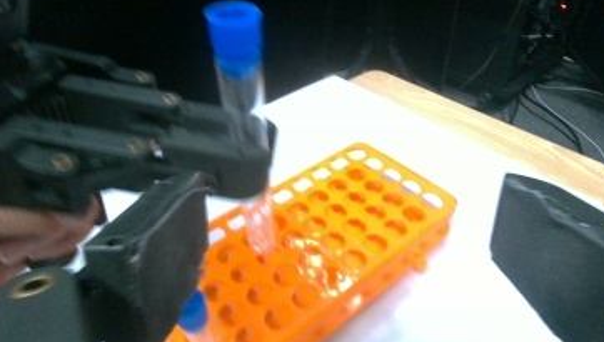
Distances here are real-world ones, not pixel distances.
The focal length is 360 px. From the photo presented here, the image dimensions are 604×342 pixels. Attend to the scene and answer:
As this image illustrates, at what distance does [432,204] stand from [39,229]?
0.843 feet

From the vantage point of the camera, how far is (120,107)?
0.153 metres

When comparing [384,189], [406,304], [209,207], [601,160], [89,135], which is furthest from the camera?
[601,160]

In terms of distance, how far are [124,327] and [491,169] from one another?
40.7 centimetres

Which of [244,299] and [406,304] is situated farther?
[406,304]

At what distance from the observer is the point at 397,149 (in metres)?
0.433

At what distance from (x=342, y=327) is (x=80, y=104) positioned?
226mm

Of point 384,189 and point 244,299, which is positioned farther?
point 384,189

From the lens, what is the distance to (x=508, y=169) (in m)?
0.390

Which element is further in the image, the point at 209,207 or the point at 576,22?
the point at 576,22

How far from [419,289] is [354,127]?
24.1 centimetres

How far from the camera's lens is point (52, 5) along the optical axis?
0.802 meters

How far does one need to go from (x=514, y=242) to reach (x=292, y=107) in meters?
0.462

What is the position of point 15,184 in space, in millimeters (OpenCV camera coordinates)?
(-93, 4, 120)

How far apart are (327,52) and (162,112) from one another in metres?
1.458

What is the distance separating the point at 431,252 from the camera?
0.317 m

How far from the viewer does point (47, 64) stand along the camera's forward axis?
0.152 m

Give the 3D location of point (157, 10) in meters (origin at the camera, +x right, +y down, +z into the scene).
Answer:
(-0.380, -0.424, 0.968)

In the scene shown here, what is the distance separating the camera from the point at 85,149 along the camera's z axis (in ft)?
0.390

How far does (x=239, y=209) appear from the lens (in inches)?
12.15

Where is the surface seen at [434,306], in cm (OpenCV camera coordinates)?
(10.4, 10.6, 27.9)

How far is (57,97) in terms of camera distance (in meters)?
0.149

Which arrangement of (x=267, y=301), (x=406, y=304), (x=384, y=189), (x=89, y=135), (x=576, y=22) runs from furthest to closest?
(x=576, y=22) → (x=384, y=189) → (x=406, y=304) → (x=267, y=301) → (x=89, y=135)
